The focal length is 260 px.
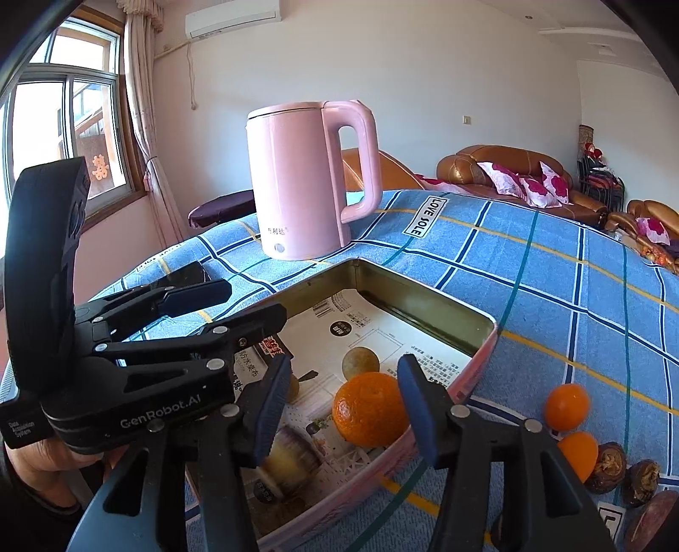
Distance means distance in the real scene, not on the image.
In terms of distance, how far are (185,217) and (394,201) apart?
221.3 cm

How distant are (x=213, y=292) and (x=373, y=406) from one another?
0.14 metres

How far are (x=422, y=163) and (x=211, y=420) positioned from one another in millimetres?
2581

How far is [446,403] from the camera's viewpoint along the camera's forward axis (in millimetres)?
81

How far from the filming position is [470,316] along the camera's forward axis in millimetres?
167

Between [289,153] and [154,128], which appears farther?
[154,128]

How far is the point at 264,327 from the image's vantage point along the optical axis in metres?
0.14

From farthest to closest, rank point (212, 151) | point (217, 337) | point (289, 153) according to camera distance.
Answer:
point (212, 151)
point (289, 153)
point (217, 337)

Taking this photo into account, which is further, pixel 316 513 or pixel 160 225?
pixel 160 225

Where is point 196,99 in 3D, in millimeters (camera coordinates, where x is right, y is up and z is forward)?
(-1205, 1586, 1453)

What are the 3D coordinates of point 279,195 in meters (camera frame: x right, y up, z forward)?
(-0.083, 0.125, 0.316)

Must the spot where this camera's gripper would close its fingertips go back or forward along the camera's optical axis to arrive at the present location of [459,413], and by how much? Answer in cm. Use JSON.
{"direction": "back", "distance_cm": 5.7}

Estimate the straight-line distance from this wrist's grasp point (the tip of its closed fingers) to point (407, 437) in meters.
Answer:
0.05

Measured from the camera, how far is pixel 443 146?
2107mm

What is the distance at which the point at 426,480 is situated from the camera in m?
0.11

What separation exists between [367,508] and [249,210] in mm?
1786

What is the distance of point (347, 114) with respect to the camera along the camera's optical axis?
10.40 inches

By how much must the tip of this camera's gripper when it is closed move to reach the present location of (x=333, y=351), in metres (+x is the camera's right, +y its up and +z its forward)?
(-0.009, -0.012, 0.079)

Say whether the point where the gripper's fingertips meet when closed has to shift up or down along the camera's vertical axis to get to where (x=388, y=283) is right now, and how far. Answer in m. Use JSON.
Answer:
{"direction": "up", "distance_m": 0.044}

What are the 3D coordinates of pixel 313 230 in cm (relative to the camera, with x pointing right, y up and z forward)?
(-3.9, 8.2, 33.9)

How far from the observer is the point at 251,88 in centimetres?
154.3

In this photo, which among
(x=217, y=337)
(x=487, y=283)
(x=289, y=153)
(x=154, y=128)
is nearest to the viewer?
(x=217, y=337)

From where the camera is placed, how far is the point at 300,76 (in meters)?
1.58

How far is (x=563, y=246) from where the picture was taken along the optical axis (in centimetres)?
24.3

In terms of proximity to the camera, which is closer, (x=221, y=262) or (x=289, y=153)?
(x=289, y=153)

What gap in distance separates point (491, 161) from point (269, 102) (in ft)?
6.73

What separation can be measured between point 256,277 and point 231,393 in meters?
0.26
